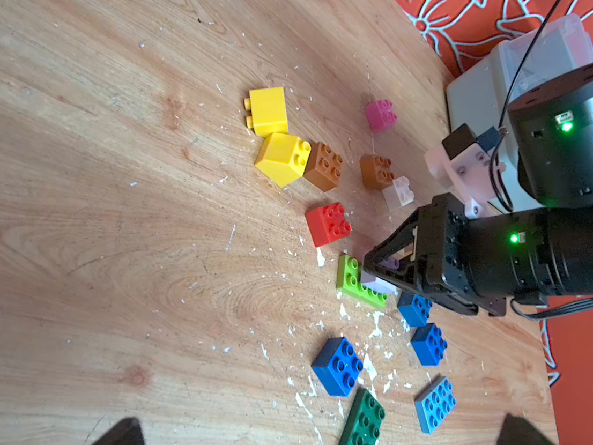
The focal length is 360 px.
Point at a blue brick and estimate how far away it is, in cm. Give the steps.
Pixel: (336, 366)
Edges: (319, 379), (356, 356)
Size in the image = √((356 − 319)² + (379 − 356)²) = 44 px
Real size ≈ 3.7 cm
Depth = focal length × real size ÷ size in the image = 360 × 3.7 ÷ 44 = 30.3 cm
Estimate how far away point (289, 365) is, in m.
0.28
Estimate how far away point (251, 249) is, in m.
0.28
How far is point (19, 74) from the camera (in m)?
0.20
